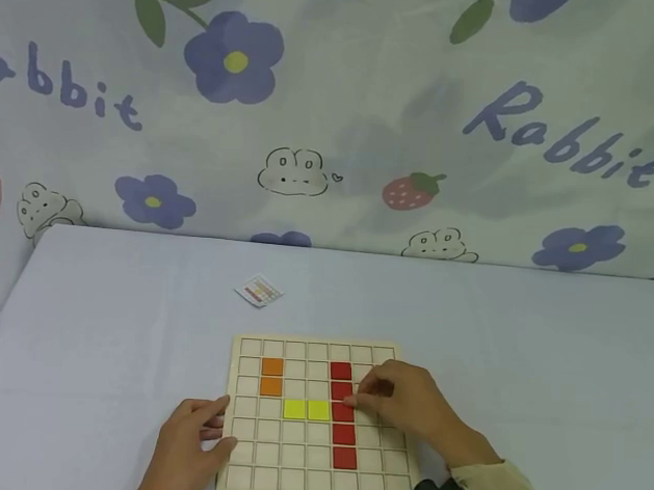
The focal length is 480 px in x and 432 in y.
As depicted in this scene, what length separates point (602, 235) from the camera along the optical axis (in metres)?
0.732

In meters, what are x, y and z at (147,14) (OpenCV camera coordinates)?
(-0.178, -0.254, 0.479)

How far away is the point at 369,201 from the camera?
680mm

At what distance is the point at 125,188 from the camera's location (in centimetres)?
67.1

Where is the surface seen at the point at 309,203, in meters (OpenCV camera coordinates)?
(-0.025, -0.065, 0.686)

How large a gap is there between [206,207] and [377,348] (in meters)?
0.327

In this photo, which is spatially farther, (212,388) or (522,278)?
(522,278)

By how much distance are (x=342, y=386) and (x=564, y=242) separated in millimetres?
410

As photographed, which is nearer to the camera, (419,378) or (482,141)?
(419,378)

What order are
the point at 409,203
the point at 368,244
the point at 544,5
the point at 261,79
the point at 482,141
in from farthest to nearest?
the point at 368,244 → the point at 409,203 → the point at 482,141 → the point at 261,79 → the point at 544,5

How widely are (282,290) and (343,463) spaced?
0.267 m

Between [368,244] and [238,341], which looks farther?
[368,244]

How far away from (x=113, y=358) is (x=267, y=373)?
19.3 centimetres

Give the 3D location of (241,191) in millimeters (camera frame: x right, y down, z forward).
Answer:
(-119, -83, 665)

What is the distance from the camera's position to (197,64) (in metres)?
0.516

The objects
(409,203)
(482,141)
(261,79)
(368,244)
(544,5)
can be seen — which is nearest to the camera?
(544,5)

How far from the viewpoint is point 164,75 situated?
20.88 inches

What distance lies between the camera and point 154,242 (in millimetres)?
723

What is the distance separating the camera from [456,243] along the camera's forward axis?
749 mm

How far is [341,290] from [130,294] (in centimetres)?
29.8

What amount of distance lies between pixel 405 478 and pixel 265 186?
0.433 meters

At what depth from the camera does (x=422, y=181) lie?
0.643 metres

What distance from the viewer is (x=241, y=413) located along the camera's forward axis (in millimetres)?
546
